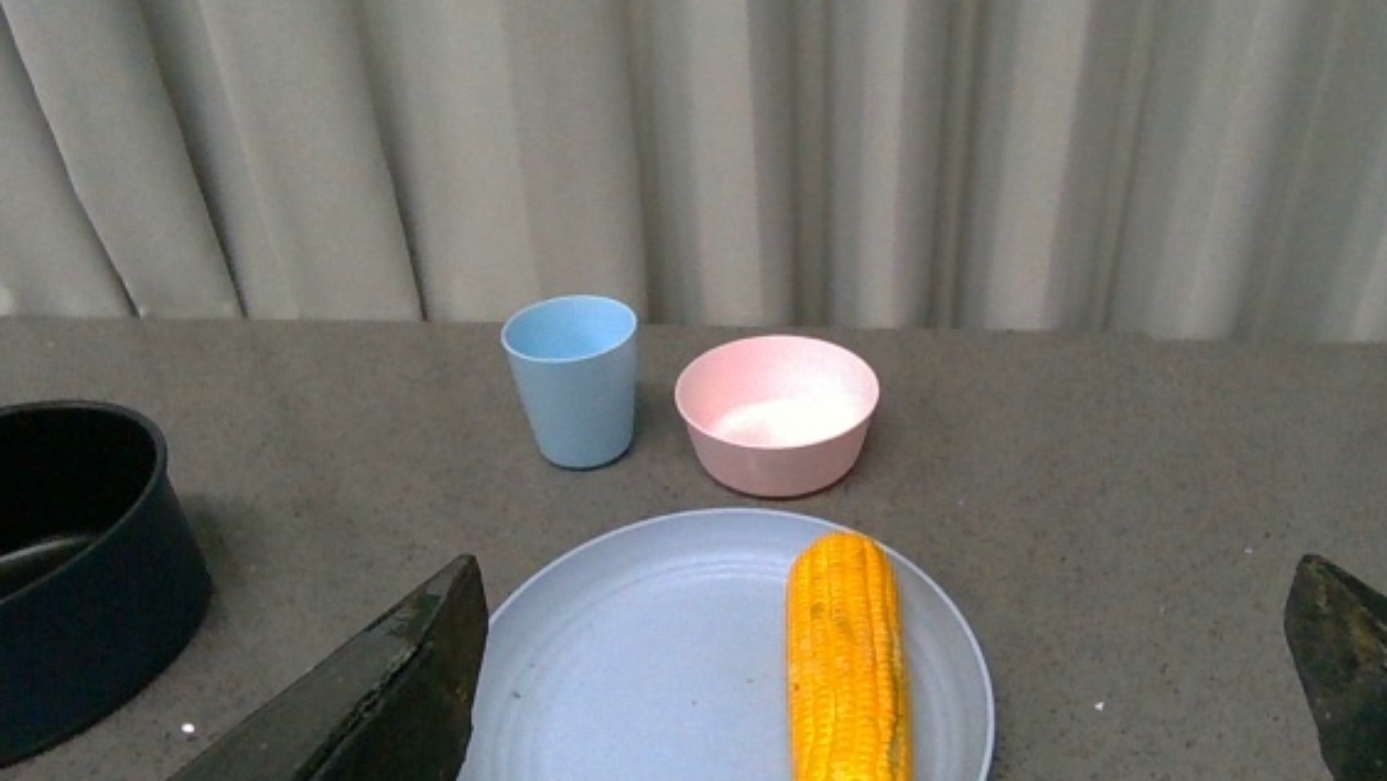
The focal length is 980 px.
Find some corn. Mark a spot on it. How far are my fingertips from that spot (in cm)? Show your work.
Where the fingertips would meet: pixel (863, 580), depth: about 10.0 cm
Corn: pixel (843, 595), depth: about 41.7 cm
Forward = object depth - fingertip depth = 41.7 - 10.0 = 31.7 cm
Right of the fingertips: about 1.6 cm
Down from the fingertips: about 7.7 cm
Straight-line distance = sqrt(forward^2 + right^2 + down^2) = sqrt(31.7^2 + 1.6^2 + 7.7^2) = 32.7 cm
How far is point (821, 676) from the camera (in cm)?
38.4
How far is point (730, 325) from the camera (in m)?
0.751
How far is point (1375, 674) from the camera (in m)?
0.086
